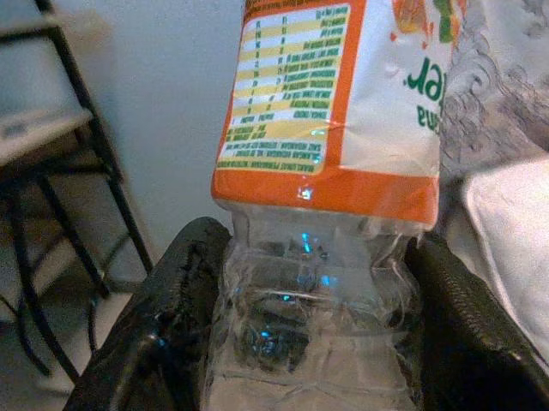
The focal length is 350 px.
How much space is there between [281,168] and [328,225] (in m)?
0.014

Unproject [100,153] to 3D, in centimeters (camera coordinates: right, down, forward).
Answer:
(-41.0, -11.4, 81.1)

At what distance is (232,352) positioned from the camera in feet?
0.237

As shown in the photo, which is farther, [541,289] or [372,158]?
[541,289]

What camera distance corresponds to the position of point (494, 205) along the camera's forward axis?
42.4cm

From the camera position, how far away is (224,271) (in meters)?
0.073

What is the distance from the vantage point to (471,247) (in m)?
0.422

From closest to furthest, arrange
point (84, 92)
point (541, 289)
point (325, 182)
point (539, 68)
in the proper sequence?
1. point (325, 182)
2. point (541, 289)
3. point (539, 68)
4. point (84, 92)

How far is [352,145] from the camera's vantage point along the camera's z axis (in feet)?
0.198

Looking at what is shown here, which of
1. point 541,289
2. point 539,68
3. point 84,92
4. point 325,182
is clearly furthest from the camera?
point 84,92

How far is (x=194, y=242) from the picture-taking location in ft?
0.254

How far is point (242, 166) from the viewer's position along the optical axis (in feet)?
0.220

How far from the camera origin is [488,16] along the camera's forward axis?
44.0 centimetres

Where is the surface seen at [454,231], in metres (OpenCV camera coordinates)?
(0.242, 0.040, 0.466)

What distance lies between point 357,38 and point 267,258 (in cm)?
4.4

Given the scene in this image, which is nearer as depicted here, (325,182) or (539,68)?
(325,182)

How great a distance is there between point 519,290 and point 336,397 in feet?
1.181

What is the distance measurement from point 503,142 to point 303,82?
50.8 cm

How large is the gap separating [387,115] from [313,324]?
43 mm

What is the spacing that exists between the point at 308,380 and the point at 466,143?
46.9 centimetres

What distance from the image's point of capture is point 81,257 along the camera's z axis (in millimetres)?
1005

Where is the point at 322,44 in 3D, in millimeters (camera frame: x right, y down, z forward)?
(9, -29, 64)
